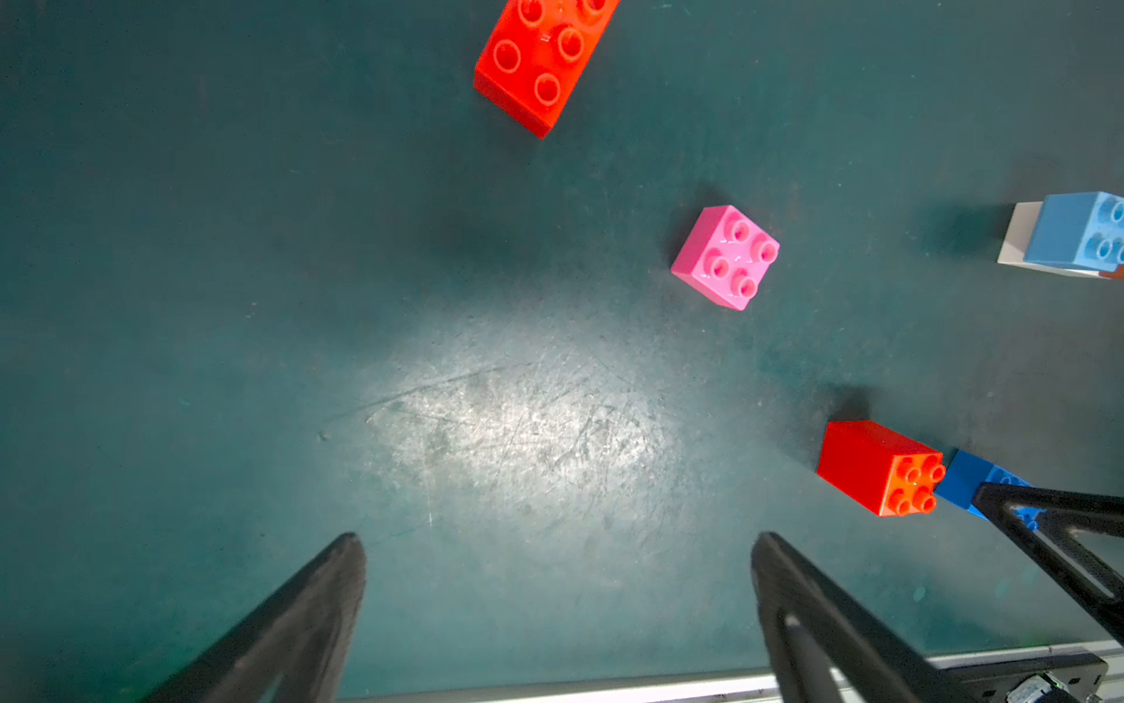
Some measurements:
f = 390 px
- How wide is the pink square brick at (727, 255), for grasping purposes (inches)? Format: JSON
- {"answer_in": 1.4}
